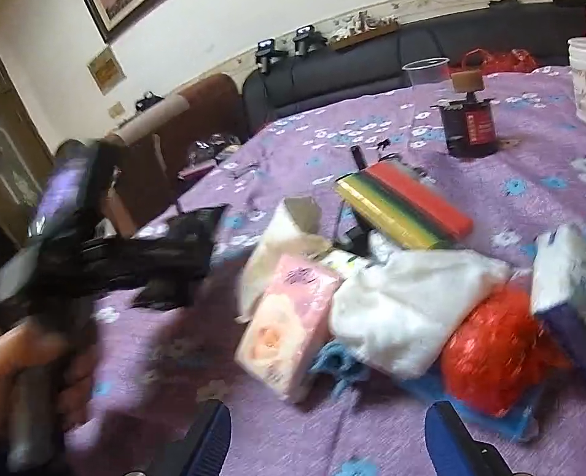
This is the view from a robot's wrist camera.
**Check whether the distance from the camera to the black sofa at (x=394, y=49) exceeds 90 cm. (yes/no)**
Yes.

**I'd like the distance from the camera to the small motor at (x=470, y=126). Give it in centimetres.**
34.8 cm.

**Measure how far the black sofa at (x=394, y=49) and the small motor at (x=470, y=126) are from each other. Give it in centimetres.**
127.1 cm.

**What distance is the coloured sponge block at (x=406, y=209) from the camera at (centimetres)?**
22.6 cm.

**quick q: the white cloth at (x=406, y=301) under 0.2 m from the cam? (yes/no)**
Yes.

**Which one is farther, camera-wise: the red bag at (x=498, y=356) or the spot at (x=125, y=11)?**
The spot at (x=125, y=11).

